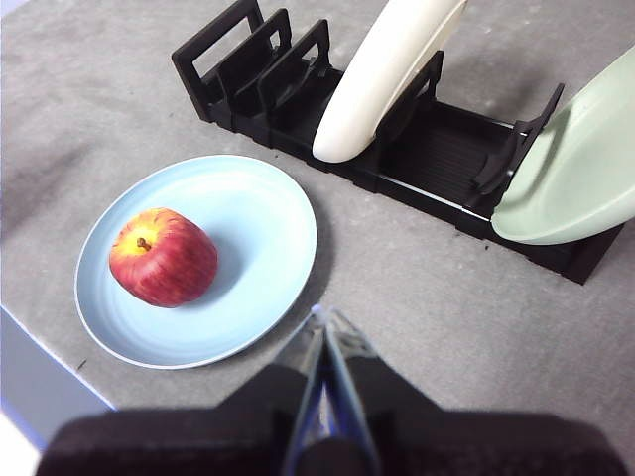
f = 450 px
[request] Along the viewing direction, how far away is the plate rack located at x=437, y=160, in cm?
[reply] 40.9 cm
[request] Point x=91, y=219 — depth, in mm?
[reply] 428 mm
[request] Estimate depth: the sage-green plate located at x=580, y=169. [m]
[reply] 0.335 m
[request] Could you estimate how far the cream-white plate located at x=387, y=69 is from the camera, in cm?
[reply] 26.6 cm
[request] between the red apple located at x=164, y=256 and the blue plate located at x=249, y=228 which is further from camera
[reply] the blue plate
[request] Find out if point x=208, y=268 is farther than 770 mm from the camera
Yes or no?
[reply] no
